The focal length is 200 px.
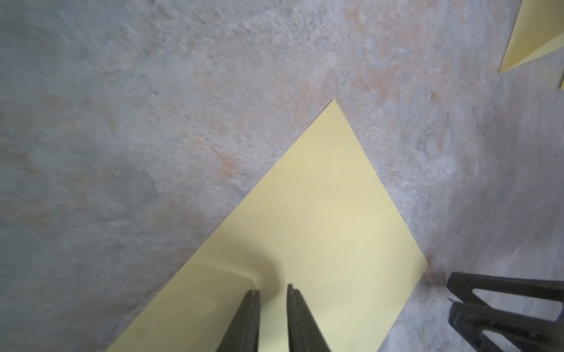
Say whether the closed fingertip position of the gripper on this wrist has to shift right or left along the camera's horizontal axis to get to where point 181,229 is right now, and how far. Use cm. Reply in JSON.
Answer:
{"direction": "left", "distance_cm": 3.6}

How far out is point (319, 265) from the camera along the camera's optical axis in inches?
4.09

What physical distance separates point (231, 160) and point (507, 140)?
0.255 m

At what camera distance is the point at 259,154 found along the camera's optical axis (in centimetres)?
8.6

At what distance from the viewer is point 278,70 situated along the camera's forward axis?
8.6 centimetres

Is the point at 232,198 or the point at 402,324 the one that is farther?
the point at 402,324

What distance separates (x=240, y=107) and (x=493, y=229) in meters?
0.256

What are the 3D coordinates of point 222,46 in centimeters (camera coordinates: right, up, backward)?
(-2.0, 5.0, -7.6)

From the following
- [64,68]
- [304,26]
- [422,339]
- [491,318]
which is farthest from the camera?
[422,339]

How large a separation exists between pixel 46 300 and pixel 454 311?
0.217 m

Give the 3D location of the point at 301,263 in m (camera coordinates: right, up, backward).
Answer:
(0.013, -0.038, -0.099)

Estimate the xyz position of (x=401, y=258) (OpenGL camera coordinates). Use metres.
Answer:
(0.087, -0.048, -0.133)

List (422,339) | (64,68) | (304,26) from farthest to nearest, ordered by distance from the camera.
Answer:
(422,339) → (304,26) → (64,68)

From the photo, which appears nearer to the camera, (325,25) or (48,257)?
(48,257)

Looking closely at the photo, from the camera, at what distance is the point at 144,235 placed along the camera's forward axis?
0.234 ft

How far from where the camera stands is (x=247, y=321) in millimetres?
71

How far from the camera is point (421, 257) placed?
143 mm

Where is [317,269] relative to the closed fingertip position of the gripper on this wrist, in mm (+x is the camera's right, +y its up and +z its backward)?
(23, 8, -9)

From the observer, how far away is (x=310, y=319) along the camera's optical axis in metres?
0.072

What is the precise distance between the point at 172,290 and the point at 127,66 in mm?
77

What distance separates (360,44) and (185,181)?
0.108 meters

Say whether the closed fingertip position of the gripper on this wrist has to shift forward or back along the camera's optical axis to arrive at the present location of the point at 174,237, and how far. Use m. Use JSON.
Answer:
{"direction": "back", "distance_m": 0.020}

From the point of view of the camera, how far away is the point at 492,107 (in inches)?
6.47

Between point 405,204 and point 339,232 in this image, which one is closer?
point 339,232

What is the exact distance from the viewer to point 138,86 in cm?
6.7

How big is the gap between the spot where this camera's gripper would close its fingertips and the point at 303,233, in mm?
31

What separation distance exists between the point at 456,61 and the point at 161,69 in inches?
7.35
